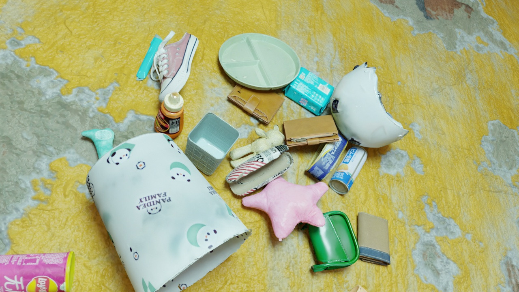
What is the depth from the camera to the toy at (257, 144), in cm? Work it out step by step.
Edge pixels: (229, 162), (284, 135)
Physical size parallel to the image plane: about 15.0 cm
Size in pixels = sqrt((284 - 229)^2 + (162 - 135)^2) = 61 px
Focal length: about 370 px
Distance from the camera = focal length * physical size / size in pixels = 370 * 15.0 / 61 = 91.0 cm
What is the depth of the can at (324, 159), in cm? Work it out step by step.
Edge pixels: (340, 134), (313, 177)
Physical size parallel to the image plane: about 13.0 cm
Size in pixels = sqrt((340 - 313)^2 + (177 - 134)^2) = 51 px
Distance from the camera = focal length * physical size / size in pixels = 370 * 13.0 / 51 = 94.3 cm
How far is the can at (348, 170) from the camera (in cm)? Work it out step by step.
Edge pixels: (362, 147), (335, 192)
Physical size parallel to the image plane: about 13.6 cm
Size in pixels = sqrt((362 - 335)^2 + (192 - 147)^2) = 52 px
Distance from the camera = focal length * physical size / size in pixels = 370 * 13.6 / 52 = 96.8 cm
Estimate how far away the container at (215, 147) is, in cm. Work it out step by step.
Edge pixels: (225, 121), (194, 164)
Physical size parallel to the image plane: about 12.1 cm
Size in pixels = sqrt((225 - 194)^2 + (164 - 121)^2) = 53 px
Distance from the camera = focal length * physical size / size in pixels = 370 * 12.1 / 53 = 84.5 cm
